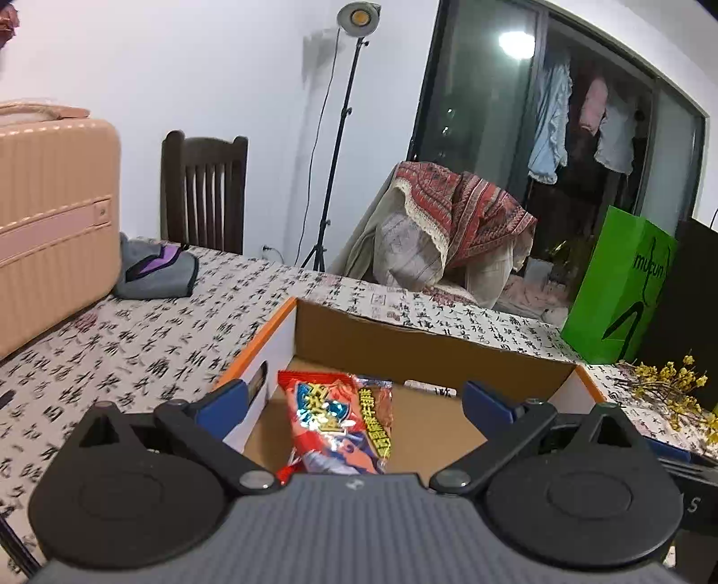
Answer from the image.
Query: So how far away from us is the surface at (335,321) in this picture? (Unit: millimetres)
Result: 335 mm, roughly.
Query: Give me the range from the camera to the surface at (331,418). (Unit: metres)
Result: 0.245 m from the camera.
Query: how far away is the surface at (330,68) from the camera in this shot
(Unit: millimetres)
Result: Somewhere near 1391 mm.
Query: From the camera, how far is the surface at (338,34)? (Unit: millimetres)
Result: 1290 mm, roughly.
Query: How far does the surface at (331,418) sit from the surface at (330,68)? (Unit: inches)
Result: Looks like 66.8 in.
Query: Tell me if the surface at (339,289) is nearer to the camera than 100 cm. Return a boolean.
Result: true
